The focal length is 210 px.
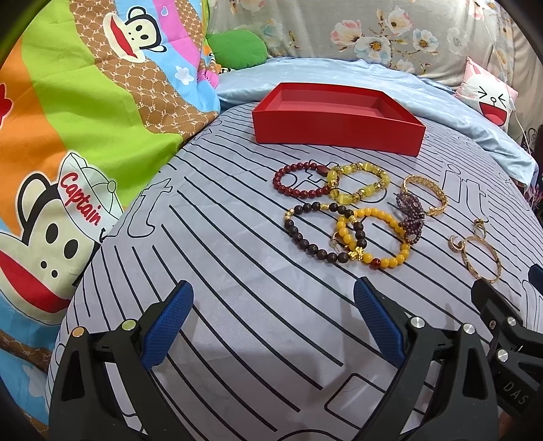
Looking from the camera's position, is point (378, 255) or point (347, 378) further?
point (378, 255)

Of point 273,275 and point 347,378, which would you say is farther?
point 273,275

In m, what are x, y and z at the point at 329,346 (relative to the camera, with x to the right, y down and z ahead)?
(0.034, 0.075, 0.104)

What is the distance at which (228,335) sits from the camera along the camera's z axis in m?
0.11

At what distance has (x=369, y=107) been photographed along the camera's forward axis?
392mm

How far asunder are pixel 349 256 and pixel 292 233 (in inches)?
1.88

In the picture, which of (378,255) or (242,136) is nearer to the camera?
(378,255)

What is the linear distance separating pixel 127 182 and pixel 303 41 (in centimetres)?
116.2

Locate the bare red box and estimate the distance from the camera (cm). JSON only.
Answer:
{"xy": [336, 127], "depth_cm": 23.9}

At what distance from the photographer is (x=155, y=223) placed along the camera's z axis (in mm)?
186

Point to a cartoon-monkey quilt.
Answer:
(68, 119)

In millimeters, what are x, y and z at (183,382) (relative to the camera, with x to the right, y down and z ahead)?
(-54, 98, 90)

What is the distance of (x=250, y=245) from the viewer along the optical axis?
0.16 metres

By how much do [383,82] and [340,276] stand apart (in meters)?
0.74

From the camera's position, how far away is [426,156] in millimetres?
242

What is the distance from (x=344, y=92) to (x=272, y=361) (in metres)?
0.49

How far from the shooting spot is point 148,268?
0.15 m

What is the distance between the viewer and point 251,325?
11.8cm

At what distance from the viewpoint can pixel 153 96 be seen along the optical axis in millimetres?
285
